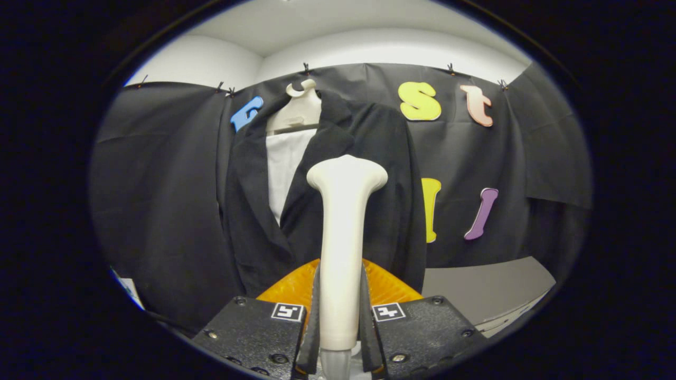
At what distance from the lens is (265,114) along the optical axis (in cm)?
30.6

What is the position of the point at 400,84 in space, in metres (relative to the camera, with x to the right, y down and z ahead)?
(0.266, -0.576, 0.599)

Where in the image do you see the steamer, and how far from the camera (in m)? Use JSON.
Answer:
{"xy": [341, 233], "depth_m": 0.125}

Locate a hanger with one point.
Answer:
[297,108]

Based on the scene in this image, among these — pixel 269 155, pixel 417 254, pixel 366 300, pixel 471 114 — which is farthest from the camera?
pixel 471 114

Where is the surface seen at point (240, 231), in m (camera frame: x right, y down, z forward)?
(-0.221, 0.095, 0.309)

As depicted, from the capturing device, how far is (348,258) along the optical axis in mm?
113

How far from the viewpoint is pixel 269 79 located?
2.465ft

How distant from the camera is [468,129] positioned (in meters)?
0.555

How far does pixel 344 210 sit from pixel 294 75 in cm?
103.3

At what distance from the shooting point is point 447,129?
23.09 inches

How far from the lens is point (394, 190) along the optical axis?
0.253 meters

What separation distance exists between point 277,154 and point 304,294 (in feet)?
0.934

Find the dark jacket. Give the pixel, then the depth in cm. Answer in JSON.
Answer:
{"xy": [392, 151], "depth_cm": 25.7}

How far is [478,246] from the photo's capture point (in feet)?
2.031

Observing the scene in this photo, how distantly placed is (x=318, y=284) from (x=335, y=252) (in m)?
0.031

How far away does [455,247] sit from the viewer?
643 millimetres

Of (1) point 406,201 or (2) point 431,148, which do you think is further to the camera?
(2) point 431,148

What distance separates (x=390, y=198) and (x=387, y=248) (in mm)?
92

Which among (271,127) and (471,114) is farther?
(471,114)
